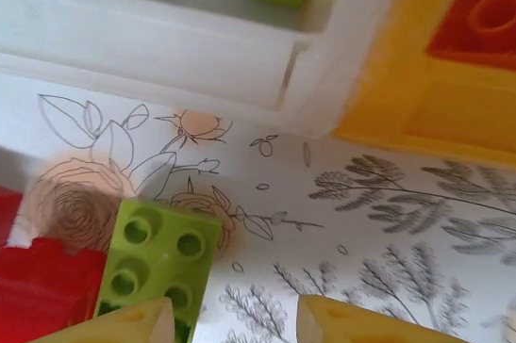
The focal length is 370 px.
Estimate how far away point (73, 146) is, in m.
0.13
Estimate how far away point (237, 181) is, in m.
0.13
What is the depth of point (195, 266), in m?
0.11
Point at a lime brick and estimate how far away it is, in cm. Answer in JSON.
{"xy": [152, 263], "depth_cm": 11.2}
